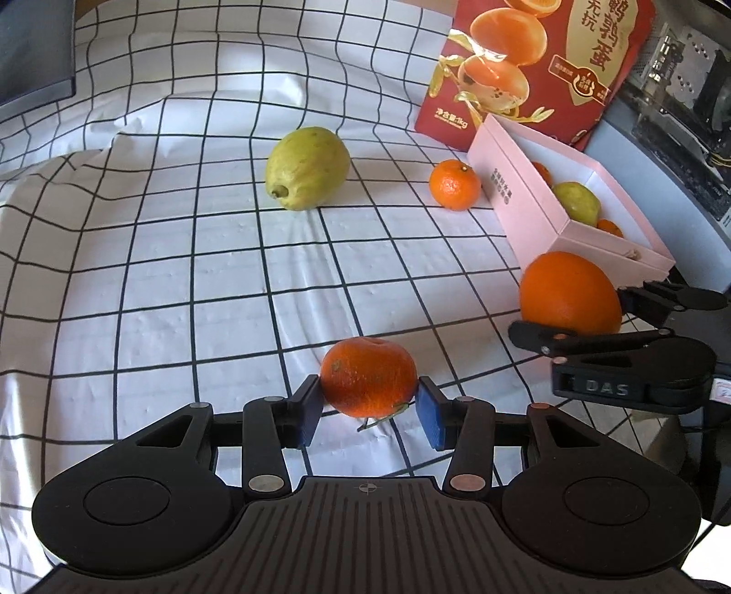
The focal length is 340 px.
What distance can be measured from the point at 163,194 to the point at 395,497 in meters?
0.27

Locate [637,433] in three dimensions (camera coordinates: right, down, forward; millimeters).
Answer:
(216, 105, 193)

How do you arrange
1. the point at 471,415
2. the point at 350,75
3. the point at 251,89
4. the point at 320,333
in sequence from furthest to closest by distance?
1. the point at 350,75
2. the point at 251,89
3. the point at 320,333
4. the point at 471,415

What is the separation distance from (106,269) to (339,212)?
0.579ft

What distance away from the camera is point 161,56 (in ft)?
0.73

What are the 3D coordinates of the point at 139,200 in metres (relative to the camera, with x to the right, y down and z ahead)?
(-0.178, -0.080, 0.218)

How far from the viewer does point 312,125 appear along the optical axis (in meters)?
0.31

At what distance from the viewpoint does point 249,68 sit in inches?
10.25

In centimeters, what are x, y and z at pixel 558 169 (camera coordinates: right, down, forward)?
(25.4, -17.4, 37.6)

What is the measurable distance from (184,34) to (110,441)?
345 millimetres

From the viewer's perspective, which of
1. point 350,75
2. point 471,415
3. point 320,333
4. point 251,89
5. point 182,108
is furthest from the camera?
point 350,75

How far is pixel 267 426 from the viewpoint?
8.2cm

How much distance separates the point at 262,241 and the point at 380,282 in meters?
0.08

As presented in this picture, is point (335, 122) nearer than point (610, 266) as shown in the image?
No

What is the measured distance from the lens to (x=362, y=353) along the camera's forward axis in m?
0.14

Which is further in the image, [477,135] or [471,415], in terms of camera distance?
[477,135]

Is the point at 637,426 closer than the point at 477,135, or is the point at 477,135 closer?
the point at 637,426

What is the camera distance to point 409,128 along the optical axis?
38.3 cm

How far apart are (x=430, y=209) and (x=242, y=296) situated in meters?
0.18

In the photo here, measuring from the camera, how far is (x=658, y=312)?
16.2 cm

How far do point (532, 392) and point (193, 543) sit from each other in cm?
20.7

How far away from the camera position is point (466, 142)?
1.230ft

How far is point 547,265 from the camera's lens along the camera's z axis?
0.644 feet
